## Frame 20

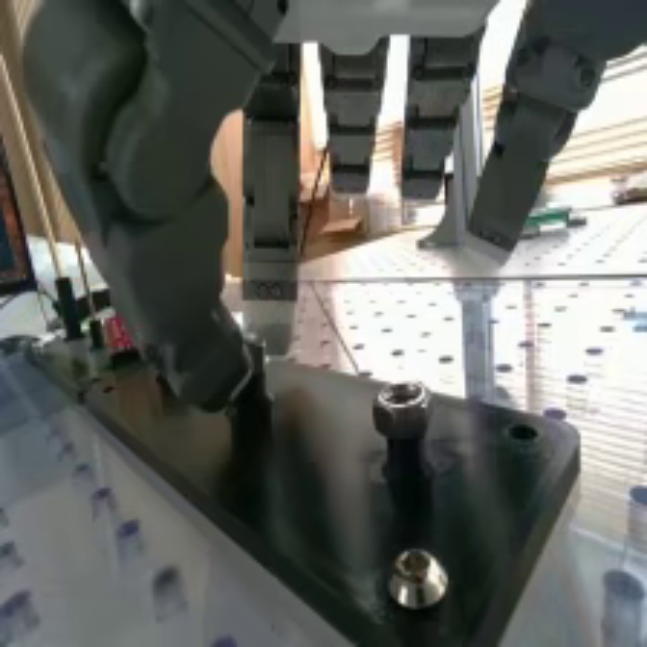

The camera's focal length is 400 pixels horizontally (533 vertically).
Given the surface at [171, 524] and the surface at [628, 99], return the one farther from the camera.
surface at [628, 99]
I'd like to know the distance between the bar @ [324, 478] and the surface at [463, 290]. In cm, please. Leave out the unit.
20.4
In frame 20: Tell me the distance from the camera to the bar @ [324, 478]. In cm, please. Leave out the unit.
9.9
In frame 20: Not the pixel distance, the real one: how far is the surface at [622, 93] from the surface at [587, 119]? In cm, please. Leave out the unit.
15.6
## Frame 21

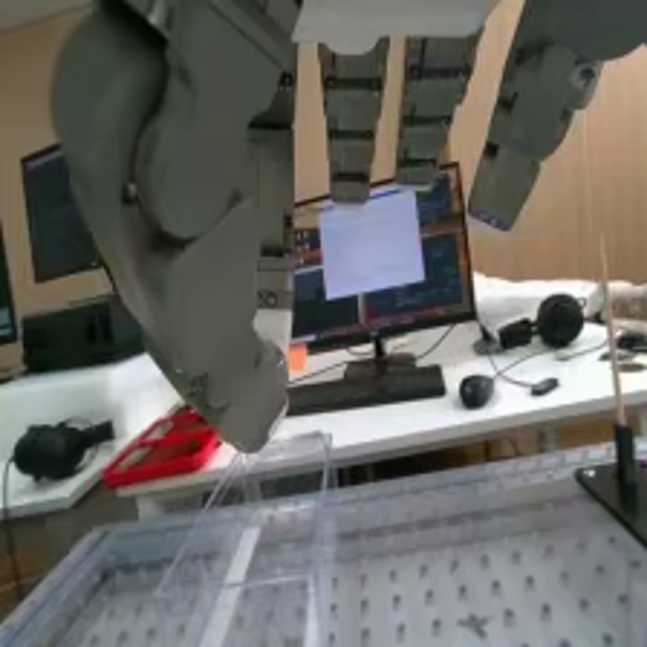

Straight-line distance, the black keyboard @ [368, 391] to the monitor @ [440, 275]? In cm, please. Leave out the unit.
32.0
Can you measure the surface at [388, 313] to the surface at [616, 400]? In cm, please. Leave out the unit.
72.5
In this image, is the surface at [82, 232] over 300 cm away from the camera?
no
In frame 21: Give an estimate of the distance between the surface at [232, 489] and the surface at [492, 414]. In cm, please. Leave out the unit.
51.5
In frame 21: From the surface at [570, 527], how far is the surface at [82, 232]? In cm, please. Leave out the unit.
139.3
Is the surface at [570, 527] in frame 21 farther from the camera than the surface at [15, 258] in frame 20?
no
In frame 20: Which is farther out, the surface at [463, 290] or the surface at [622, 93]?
surface at [622, 93]
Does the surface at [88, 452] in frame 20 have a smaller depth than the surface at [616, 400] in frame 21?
yes
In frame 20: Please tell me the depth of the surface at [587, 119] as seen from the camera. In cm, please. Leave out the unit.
205.4
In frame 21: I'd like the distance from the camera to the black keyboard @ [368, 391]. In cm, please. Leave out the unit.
91.7
